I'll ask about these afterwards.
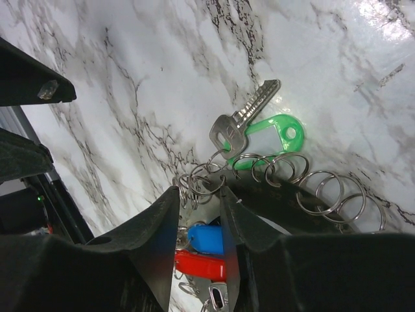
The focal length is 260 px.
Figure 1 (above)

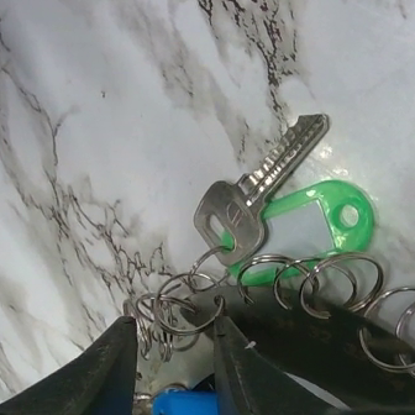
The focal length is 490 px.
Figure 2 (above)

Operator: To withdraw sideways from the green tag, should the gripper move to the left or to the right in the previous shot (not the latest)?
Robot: left
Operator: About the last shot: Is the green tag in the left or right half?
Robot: right
